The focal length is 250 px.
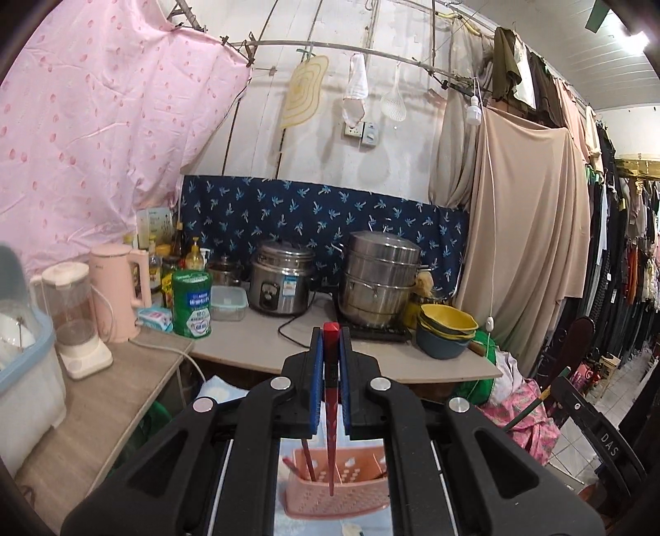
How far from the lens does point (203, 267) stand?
100.3 cm

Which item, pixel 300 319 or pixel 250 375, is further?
pixel 300 319

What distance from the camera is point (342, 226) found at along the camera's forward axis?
114.7cm

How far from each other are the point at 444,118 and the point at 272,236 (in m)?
1.111

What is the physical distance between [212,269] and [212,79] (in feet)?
2.891

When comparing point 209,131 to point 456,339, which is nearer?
point 456,339

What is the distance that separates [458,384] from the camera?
2.921 ft

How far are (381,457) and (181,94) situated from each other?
50.01 inches

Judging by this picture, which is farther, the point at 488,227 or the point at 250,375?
the point at 488,227

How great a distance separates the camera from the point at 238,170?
115.1 centimetres

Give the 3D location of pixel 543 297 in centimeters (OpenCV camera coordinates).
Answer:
(112.8, 15.6, 99.0)

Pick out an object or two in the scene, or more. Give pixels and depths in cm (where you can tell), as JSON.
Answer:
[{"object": "stacked steel steamer pot", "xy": [382, 280], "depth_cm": 83.0}, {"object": "red chopstick", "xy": [331, 396]}, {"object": "blender", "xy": [72, 318]}, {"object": "pink kettle", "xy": [118, 293], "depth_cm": 46.4}, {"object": "pink perforated utensil basket", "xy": [338, 501]}, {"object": "rice cooker", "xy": [281, 280], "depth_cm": 89.0}]

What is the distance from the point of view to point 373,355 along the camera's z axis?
0.794 m

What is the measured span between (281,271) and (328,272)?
0.365 m

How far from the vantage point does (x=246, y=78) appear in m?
0.988

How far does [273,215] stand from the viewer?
3.672 ft

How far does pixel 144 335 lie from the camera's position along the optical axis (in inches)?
21.75

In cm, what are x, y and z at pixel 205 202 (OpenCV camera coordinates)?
(-60.3, -31.2, 108.7)
